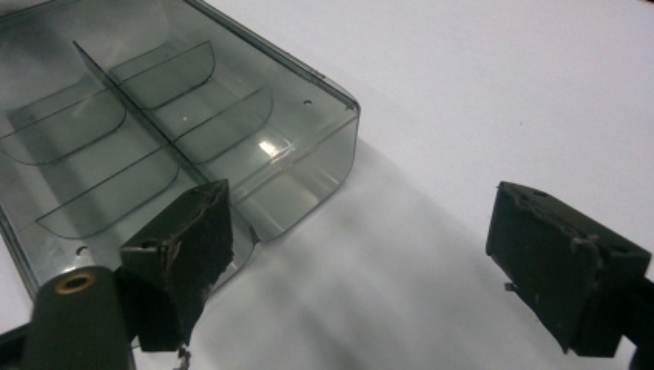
Of the two, the point at (184, 238) and the point at (594, 184), the farther is the point at (594, 184).
The point at (117, 36) and the box at (170, 131) are 12 cm apart.
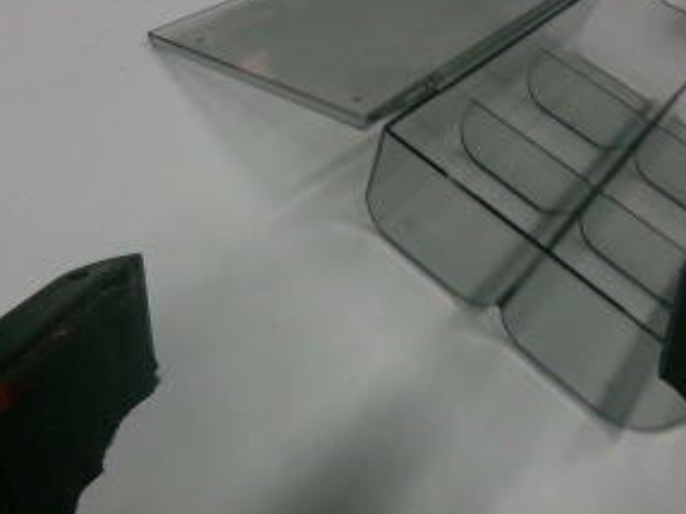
Of the two, the point at (132, 190) and the box at (615, 197), the farther is the box at (615, 197).
The point at (577, 249) and the box at (615, 197) are 4 cm apart.
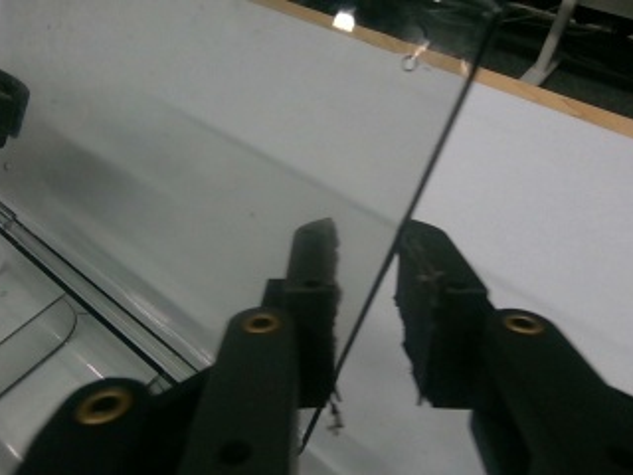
Of the two, the point at (8, 111) and the point at (618, 420), the farther is the point at (8, 111).
The point at (564, 382) and the point at (52, 297) are 22 cm apart.
